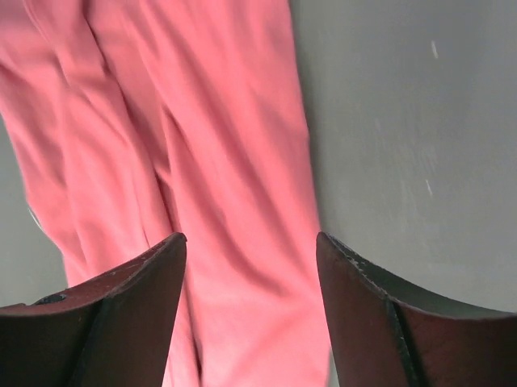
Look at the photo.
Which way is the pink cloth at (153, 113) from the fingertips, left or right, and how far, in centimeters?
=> About 6.8 cm left.
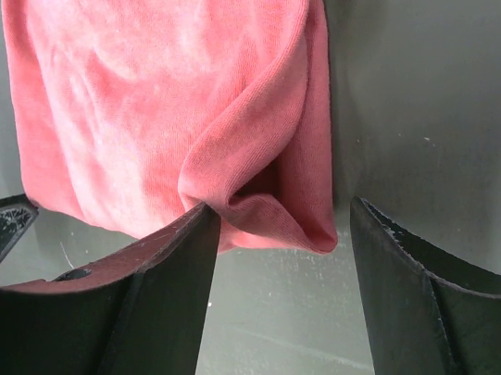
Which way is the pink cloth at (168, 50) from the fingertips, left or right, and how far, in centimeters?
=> About 5.2 cm left.
